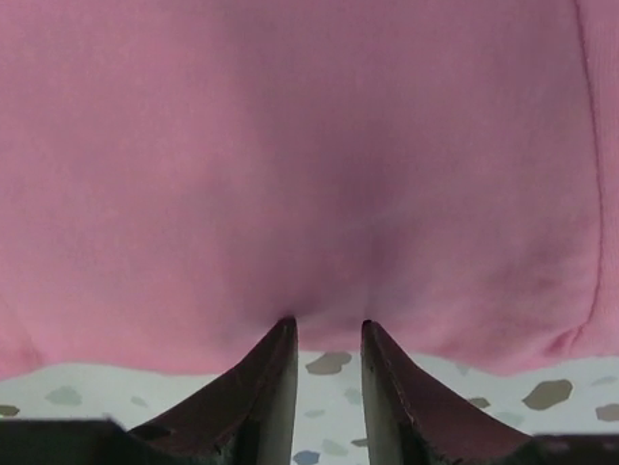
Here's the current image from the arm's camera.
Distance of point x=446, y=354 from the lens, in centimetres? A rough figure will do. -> 16
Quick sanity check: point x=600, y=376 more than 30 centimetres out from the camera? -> No.
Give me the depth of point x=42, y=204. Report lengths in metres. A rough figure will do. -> 0.13
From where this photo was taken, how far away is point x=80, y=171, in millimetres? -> 123
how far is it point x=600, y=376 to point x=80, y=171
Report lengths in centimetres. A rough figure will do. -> 17
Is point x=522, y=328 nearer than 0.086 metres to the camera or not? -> No.
